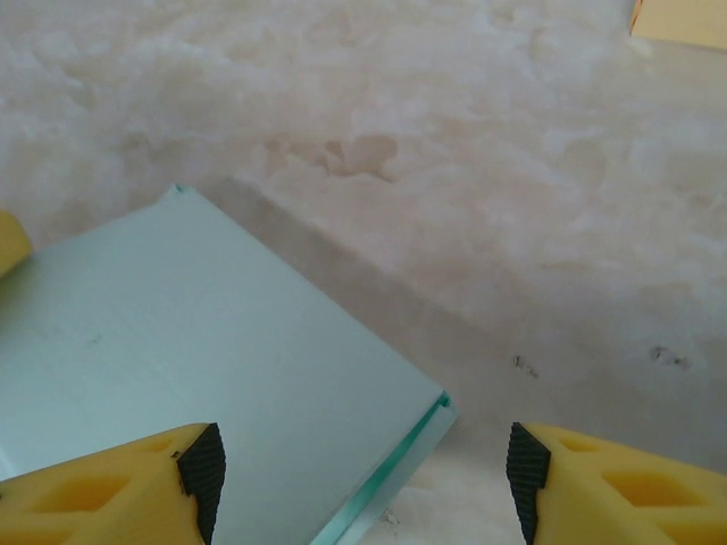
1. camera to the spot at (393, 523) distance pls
Approx. 0.176m
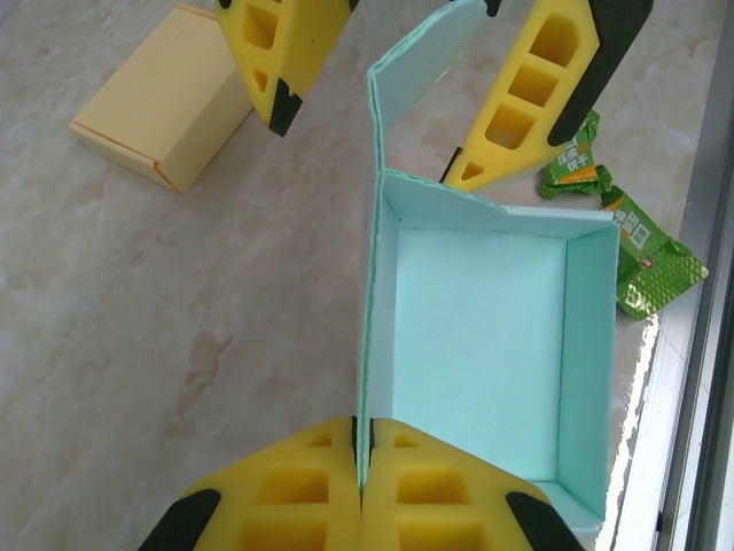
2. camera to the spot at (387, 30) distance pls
Approx. 0.417m
